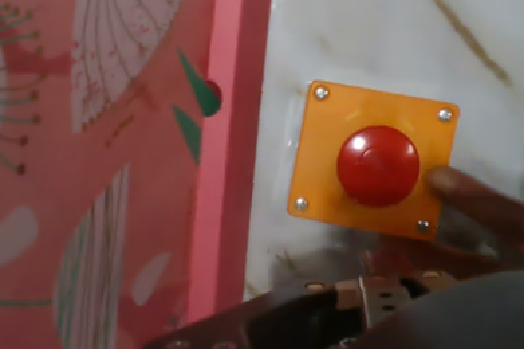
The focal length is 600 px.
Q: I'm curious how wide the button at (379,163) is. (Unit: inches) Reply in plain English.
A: The estimated width of the button at (379,163) is 1.9 in.
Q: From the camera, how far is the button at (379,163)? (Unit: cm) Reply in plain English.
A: The camera sees the button at (379,163) at a depth of 35.7 cm.
